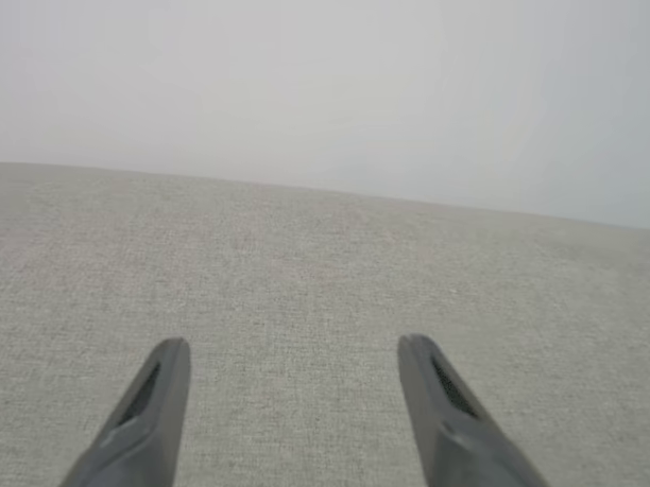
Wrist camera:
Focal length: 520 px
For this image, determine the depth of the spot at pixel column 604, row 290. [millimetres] The camera is 364 millimetres from the spot at pixel column 604, row 290.
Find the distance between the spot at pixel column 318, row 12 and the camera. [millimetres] Its depth is about 554 millimetres.
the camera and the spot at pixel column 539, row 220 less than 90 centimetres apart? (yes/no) yes
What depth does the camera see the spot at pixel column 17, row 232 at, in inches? Somewhere near 13.2 inches.
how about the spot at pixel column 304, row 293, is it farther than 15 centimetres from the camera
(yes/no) yes
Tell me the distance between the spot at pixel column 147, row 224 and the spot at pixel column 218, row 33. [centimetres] ~28.4 centimetres
